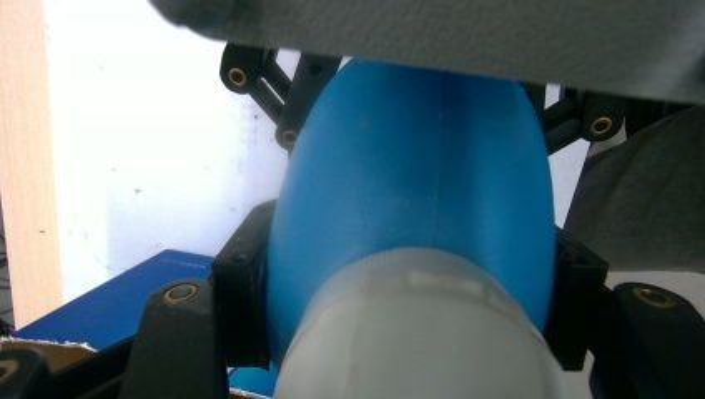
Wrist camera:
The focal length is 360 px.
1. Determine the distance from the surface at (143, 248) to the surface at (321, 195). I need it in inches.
15
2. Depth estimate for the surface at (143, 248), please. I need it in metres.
0.38
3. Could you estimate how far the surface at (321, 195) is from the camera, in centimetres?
6
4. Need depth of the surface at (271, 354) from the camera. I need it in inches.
3
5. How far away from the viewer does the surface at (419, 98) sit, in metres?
0.06
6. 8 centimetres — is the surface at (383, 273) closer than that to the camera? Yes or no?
Yes
